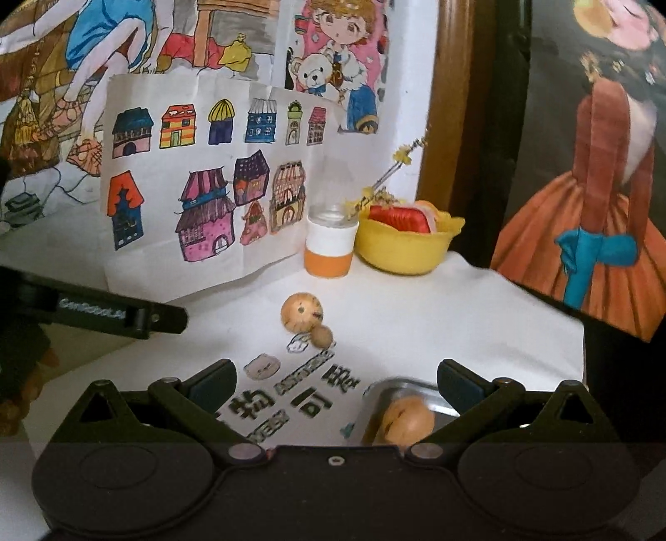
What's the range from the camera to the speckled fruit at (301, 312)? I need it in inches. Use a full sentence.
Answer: The speckled fruit at (301, 312) sits 14.5 in from the camera.
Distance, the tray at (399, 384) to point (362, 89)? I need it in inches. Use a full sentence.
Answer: The straight-line distance between the tray at (399, 384) and point (362, 89) is 19.3 in.
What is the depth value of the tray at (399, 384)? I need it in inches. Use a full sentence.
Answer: The depth of the tray at (399, 384) is 12.2 in.
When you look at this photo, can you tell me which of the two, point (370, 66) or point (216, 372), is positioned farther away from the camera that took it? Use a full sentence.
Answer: Seen from the camera, of point (370, 66) and point (216, 372) the further one is point (370, 66).
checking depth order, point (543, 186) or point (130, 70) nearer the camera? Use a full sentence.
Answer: The nearer to the camera, of point (543, 186) and point (130, 70), is point (130, 70).
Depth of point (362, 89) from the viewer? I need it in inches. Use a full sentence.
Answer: Point (362, 89) has a depth from the camera of 18.9 in.
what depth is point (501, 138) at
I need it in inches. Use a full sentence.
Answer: The range from the camera to point (501, 138) is 26.2 in.
